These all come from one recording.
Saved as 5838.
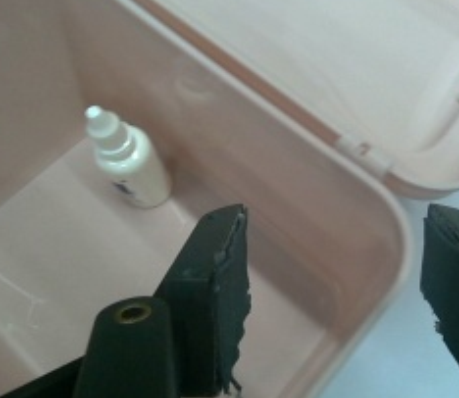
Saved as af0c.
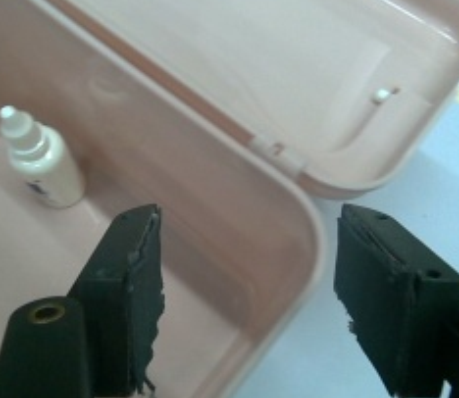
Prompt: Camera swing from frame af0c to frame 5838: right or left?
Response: left

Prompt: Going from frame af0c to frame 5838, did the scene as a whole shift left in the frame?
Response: no

